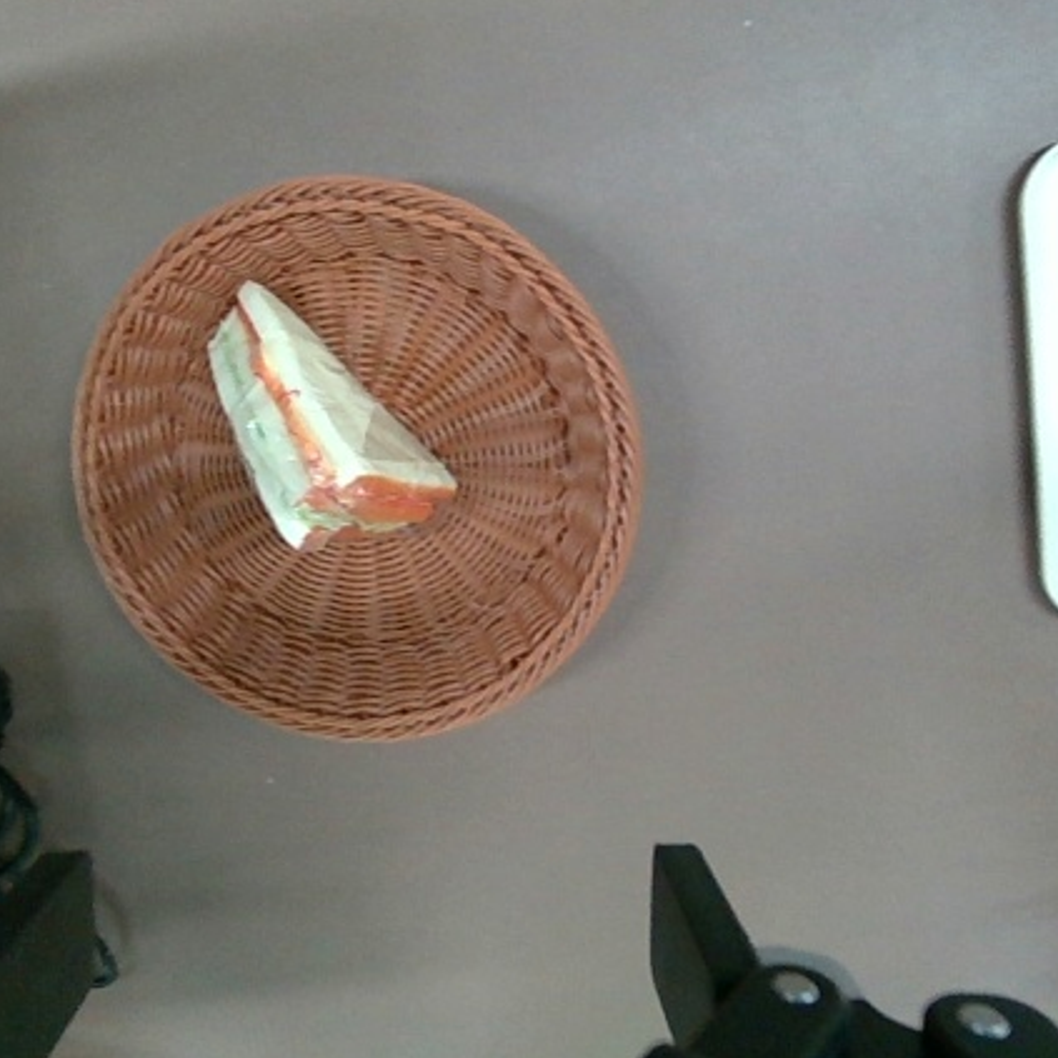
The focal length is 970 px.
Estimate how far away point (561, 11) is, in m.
0.50
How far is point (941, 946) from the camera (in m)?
0.60
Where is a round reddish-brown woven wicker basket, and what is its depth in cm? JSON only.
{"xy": [413, 631], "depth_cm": 55.7}
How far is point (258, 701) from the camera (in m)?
0.53
